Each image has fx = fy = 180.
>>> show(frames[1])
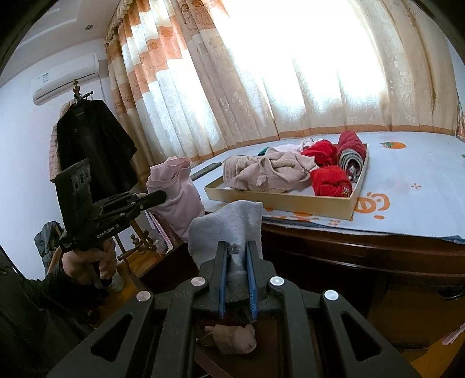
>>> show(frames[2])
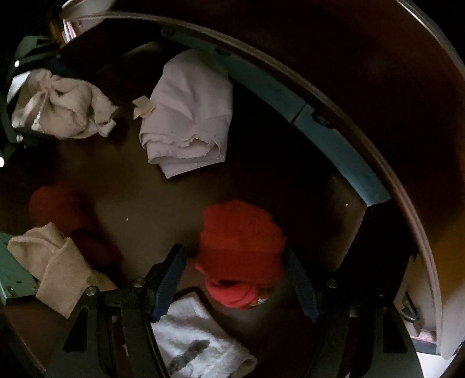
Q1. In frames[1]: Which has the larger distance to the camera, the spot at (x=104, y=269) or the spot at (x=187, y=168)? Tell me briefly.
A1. The spot at (x=187, y=168) is the farther one.

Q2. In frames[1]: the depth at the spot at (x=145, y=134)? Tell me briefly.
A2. Roughly 1.513 m.

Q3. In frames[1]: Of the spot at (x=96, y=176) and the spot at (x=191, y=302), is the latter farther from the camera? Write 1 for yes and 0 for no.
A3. 0

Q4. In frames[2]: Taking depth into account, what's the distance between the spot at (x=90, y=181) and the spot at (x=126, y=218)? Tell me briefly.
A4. Somewhere around 0.059 m.

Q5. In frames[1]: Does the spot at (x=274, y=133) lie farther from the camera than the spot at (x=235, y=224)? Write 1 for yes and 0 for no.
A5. 1

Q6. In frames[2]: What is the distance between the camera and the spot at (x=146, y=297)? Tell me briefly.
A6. 0.064 m or so.

